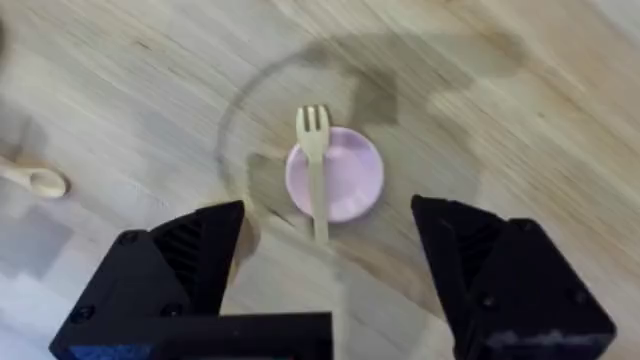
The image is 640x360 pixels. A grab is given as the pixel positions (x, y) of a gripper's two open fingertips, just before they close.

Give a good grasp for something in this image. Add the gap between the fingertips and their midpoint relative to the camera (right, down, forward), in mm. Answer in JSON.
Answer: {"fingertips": [[282, 193], [376, 137]], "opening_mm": 90, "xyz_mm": [3, -8, 300]}

